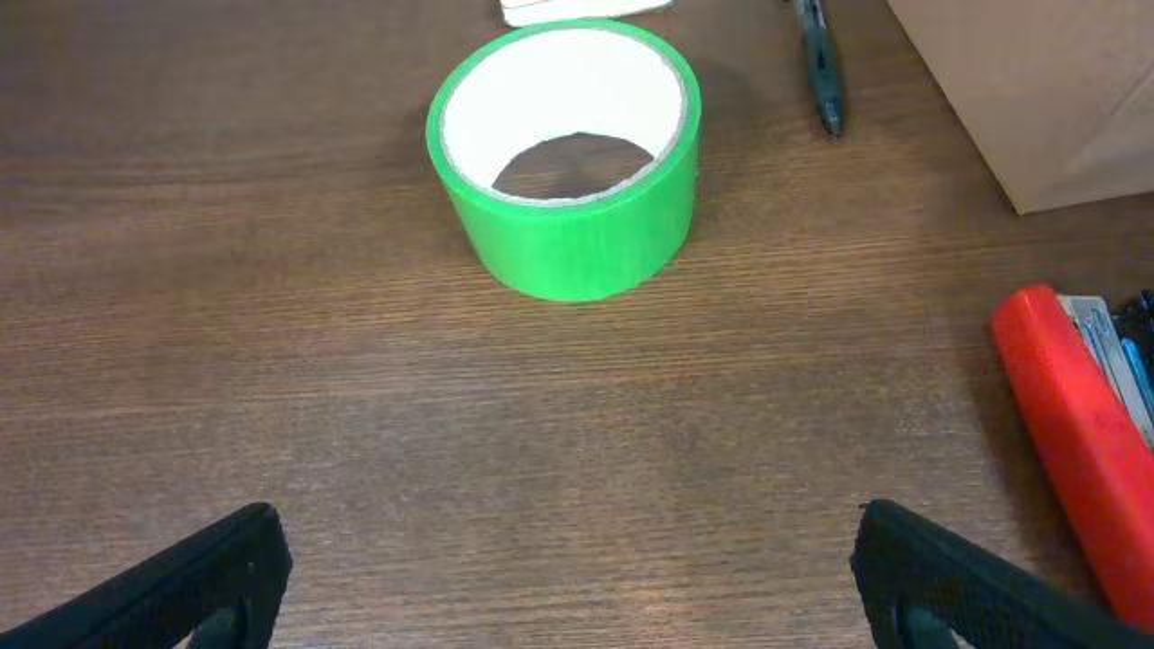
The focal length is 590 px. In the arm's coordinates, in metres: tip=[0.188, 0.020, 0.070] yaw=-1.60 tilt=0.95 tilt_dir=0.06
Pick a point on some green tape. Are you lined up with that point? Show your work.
Green tape: at (579, 249)
Going straight down, the gripper lands at: (611, 576)
Offset right in the image ≈ -0.006 m
Offset up in the image ≈ 0.092 m
Image right, in the arm's axes = (cos(yaw), sin(yaw)) = (cos(-1.60), sin(-1.60)) = (-0.029, -1.000)
Image up, in the arm's axes = (-sin(yaw), cos(yaw)) = (1.000, -0.029)
Move = offset right · image right + offset up · image up = -0.006 · (-0.029, -1.000) + 0.092 · (1.000, -0.029) = (0.092, 0.003) m
Goal = tip + move = (0.188, 0.020) + (0.092, 0.003) = (0.280, 0.023) m
Distance to move = √(0.092² + 0.003²) = 0.092 m
Lined up (within 0.02 m)? 0.092 ≥ 0.02, so no
